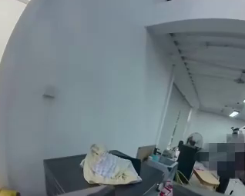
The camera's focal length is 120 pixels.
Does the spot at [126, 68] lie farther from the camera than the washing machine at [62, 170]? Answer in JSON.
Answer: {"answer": true}
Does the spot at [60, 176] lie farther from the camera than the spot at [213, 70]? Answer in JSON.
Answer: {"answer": false}
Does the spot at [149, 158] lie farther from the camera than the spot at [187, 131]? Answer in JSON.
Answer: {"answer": false}
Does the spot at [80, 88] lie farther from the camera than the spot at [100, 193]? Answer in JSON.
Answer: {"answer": true}
